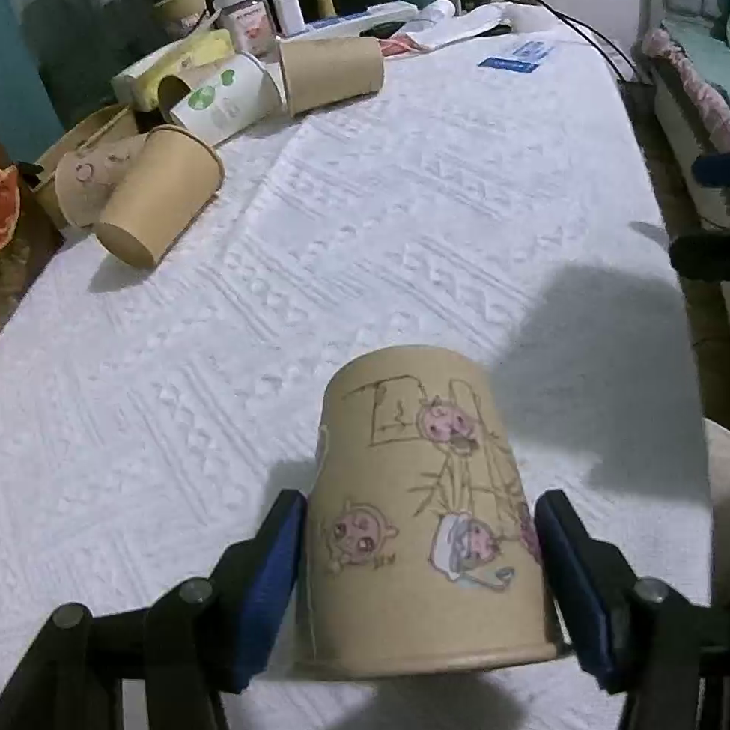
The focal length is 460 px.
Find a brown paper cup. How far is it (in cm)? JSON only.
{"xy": [421, 547], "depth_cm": 8.3}
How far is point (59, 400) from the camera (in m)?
0.211
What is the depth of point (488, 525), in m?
0.089
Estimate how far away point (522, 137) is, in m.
0.282
